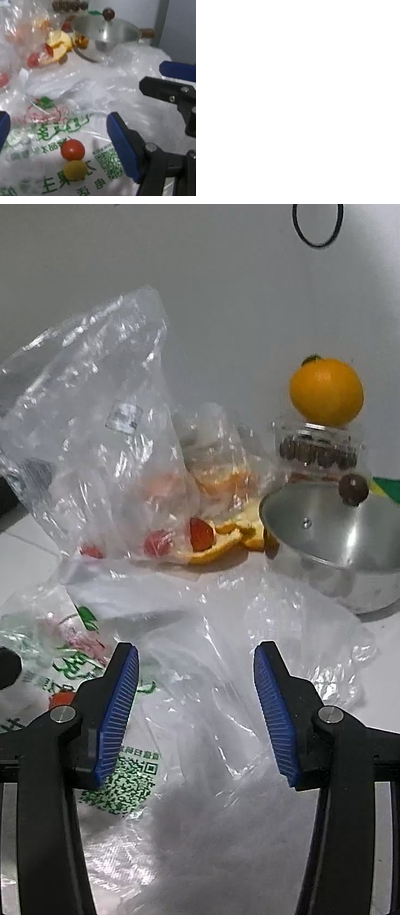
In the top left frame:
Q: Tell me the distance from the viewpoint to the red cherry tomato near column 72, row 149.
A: 179 mm.
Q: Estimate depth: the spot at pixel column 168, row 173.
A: 77 mm.
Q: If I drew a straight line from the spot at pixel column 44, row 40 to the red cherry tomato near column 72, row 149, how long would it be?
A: 219 mm.
